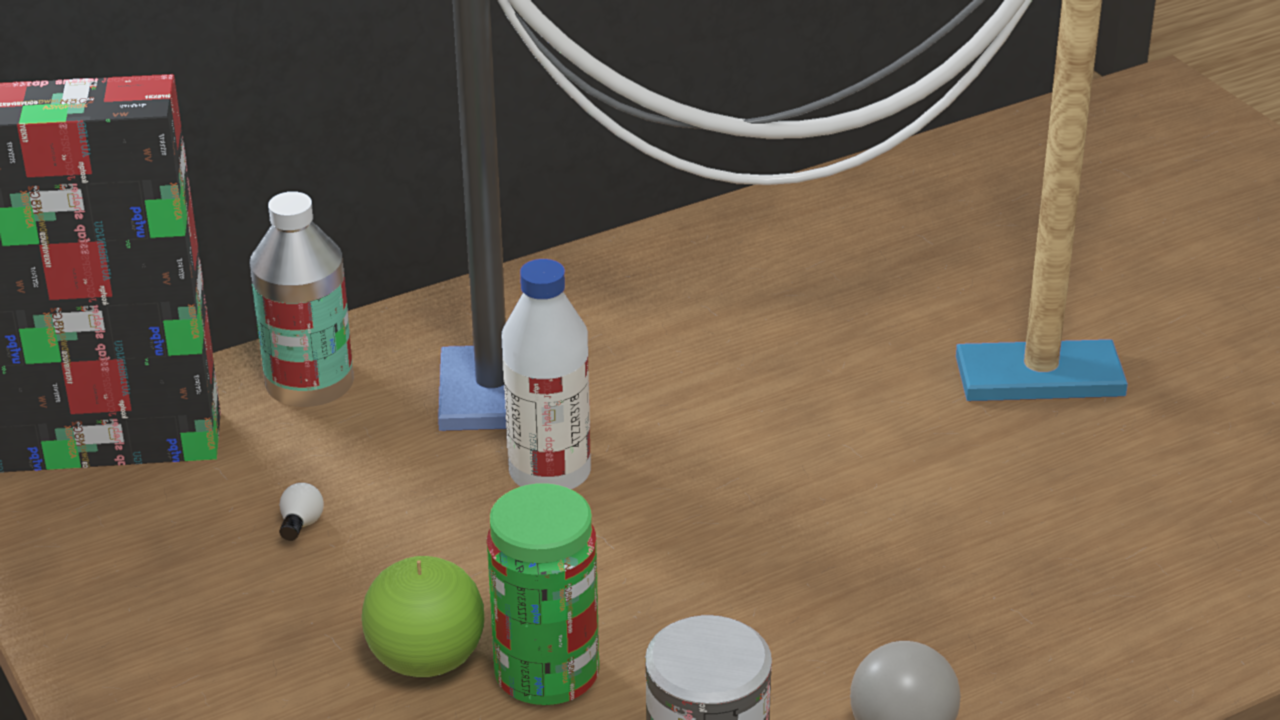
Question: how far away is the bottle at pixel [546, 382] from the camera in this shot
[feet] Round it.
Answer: 5

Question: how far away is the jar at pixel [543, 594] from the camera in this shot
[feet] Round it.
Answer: 5

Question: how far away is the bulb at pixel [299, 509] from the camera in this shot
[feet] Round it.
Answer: 5

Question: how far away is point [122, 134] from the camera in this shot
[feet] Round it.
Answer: 5

